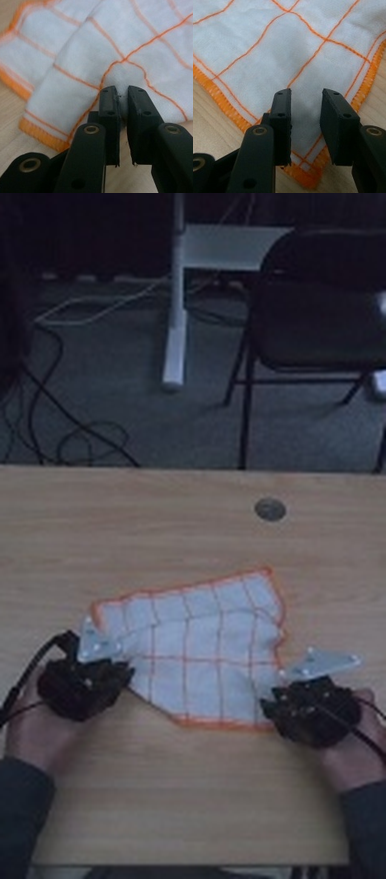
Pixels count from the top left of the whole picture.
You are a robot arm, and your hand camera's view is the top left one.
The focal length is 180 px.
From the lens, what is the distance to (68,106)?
118 mm

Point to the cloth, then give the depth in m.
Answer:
(160, 49), 0.148 m

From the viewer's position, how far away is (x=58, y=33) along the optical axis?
0.162 meters

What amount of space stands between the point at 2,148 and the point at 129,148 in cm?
8.4

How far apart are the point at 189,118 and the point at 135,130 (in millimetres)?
53

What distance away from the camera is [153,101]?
115 millimetres

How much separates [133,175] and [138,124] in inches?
2.11

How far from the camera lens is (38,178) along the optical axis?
5.3 cm

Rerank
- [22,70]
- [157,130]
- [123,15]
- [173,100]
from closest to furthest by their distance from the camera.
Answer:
1. [157,130]
2. [173,100]
3. [22,70]
4. [123,15]

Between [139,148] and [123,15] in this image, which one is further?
[123,15]

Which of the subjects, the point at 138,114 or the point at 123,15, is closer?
the point at 138,114

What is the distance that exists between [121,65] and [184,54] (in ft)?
0.191

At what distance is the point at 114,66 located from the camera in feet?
0.433

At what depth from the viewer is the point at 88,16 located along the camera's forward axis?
6.57 inches

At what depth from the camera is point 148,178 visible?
0.111 metres

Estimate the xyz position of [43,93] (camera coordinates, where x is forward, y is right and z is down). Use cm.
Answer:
(12.3, -3.6, -0.2)

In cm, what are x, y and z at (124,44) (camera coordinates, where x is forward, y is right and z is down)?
(14.9, 2.4, -4.3)

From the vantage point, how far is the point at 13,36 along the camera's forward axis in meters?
0.163
